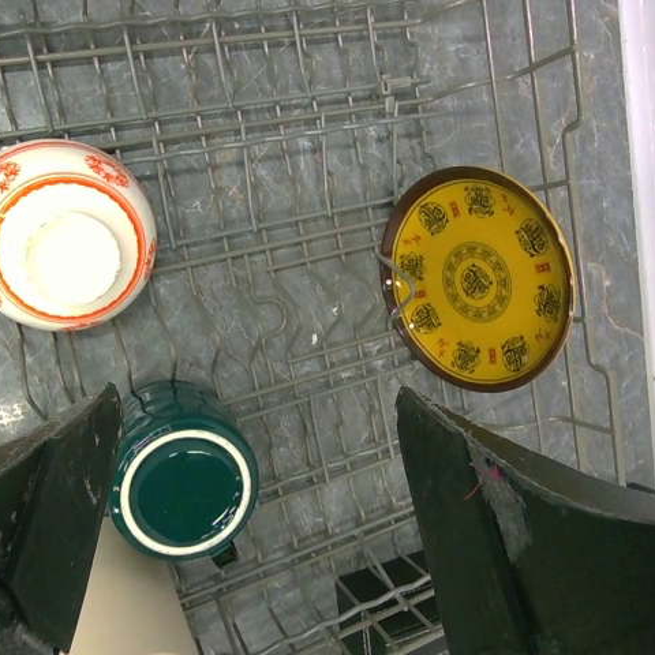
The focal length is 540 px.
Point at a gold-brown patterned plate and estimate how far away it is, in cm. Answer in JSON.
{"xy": [481, 299], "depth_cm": 35.9}
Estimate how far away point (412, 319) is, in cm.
41.0
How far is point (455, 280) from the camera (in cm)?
37.3
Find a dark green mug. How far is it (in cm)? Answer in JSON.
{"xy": [183, 494], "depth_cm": 28.2}
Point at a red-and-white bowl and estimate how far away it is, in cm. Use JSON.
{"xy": [56, 242], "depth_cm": 26.9}
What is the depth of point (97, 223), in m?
0.27
